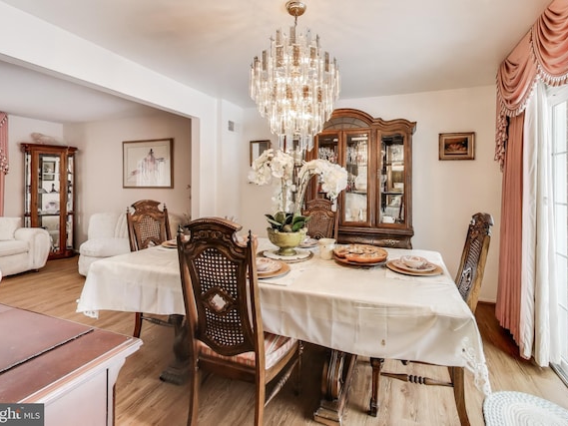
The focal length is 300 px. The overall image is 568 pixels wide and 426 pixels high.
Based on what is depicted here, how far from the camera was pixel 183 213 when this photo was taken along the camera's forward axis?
4.54m

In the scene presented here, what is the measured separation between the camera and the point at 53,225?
5068 millimetres

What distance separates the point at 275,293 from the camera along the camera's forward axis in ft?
4.51

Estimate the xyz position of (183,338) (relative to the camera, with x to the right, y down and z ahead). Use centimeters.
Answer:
(-69, 87, 208)

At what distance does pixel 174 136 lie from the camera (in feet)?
15.0

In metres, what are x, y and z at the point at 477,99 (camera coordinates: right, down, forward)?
(2.06, -1.21, 3.09)

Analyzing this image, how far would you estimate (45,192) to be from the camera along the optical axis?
5.01m

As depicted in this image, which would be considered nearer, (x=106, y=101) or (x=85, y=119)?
(x=106, y=101)

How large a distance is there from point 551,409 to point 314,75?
2.11 meters

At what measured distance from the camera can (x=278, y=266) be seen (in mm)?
1600

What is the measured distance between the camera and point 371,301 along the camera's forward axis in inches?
47.8

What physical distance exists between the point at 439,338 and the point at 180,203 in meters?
4.17

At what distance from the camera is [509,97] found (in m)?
2.26

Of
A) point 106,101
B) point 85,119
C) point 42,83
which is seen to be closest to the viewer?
point 42,83

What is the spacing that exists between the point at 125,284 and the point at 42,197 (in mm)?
4481

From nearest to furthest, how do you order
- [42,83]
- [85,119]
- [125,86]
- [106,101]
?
[125,86]
[42,83]
[106,101]
[85,119]

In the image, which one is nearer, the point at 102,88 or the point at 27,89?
the point at 102,88

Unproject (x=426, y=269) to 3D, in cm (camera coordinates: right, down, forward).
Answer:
(74, 30, 152)

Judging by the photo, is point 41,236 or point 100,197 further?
point 100,197

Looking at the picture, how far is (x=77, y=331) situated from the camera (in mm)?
809

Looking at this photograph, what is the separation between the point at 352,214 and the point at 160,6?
245 centimetres

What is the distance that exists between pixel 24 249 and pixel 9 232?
389 mm

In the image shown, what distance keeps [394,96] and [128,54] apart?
2.74 metres
